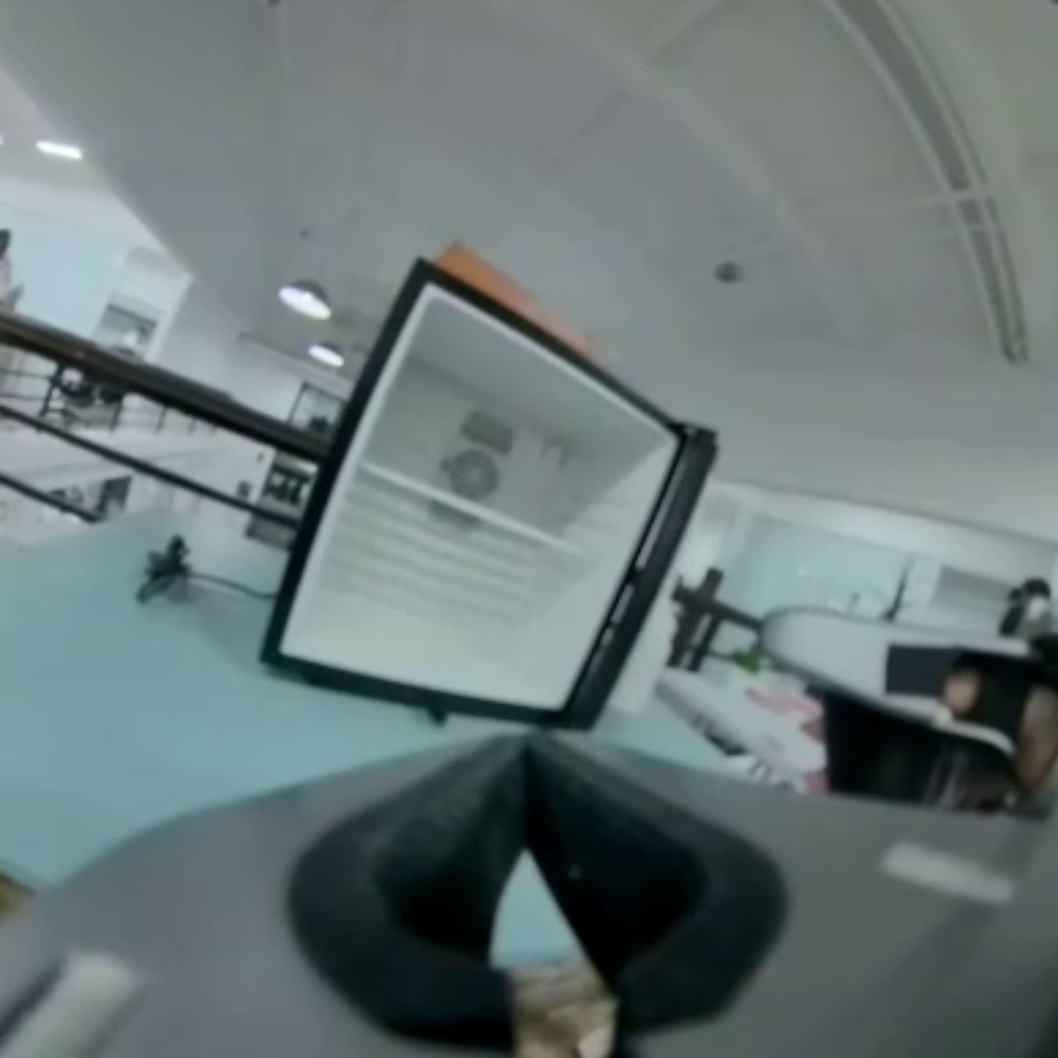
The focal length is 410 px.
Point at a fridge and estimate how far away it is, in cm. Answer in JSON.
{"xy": [500, 511], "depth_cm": 66.5}
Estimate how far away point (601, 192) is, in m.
2.308
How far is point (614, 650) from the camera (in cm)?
51.8
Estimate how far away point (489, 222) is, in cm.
288.7
